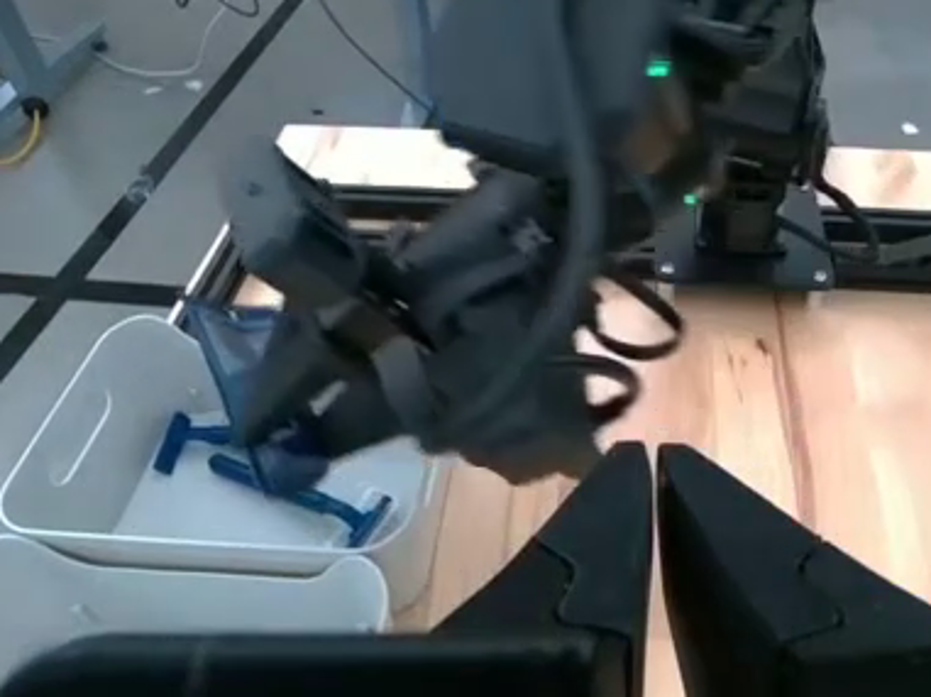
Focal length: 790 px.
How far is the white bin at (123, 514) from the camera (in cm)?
40.3
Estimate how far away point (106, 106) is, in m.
2.308
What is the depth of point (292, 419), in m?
0.317
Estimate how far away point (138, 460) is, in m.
0.451
